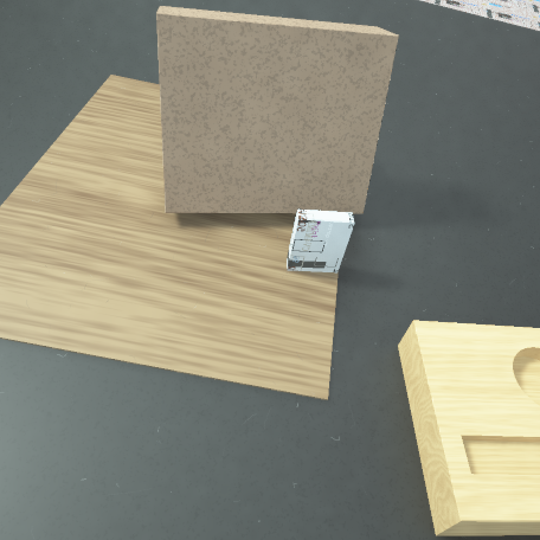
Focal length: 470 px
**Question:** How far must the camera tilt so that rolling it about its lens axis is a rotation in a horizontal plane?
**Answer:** About 40 degrees.

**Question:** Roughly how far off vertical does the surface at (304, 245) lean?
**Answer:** About 0 degrees.

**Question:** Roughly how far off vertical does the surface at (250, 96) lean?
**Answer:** About 17 degrees.

